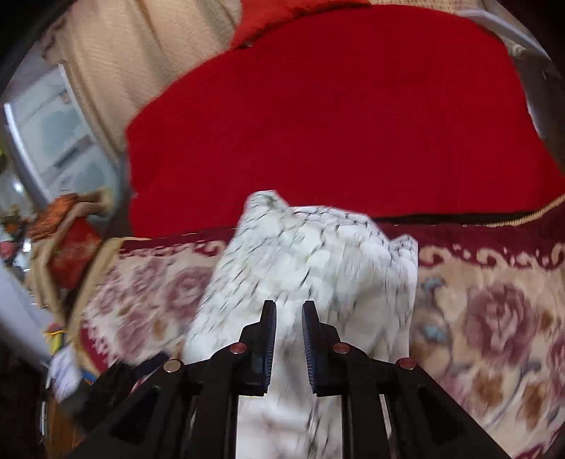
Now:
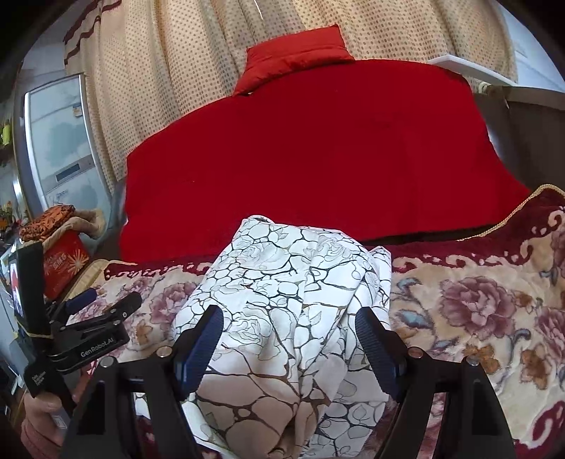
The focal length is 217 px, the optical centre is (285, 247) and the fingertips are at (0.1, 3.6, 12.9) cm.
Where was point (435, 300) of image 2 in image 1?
[459, 311]
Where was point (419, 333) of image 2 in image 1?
[435, 352]
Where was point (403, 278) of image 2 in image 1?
[429, 277]
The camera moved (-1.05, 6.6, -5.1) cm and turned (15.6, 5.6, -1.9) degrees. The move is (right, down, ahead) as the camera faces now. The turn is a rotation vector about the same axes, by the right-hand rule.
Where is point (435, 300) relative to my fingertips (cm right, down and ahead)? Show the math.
Same point in image 1: (459, 311)
Lens distortion: too large to triangulate
Depth ≈ 23.4 cm
Right of the camera ≈ 20.2 cm
Down from the camera ≈ 7.1 cm
Offset = (right, down, depth) - fingertips = (20.2, 7.1, 23.4) - (0.1, 3.6, 12.9) = (20.1, 3.5, 10.5) cm
Would the fingertips close on that exact spot? no
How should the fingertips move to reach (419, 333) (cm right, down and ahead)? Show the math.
Same point in image 1: (435, 352)
Lens distortion: too large to triangulate
Depth ≈ 20.4 cm
Right of the camera ≈ 15.7 cm
Down from the camera ≈ 10.0 cm
Offset = (right, down, depth) - fingertips = (15.7, 10.0, 20.4) - (0.1, 3.6, 12.9) = (15.6, 6.4, 7.5) cm
Would the fingertips close on that exact spot? no
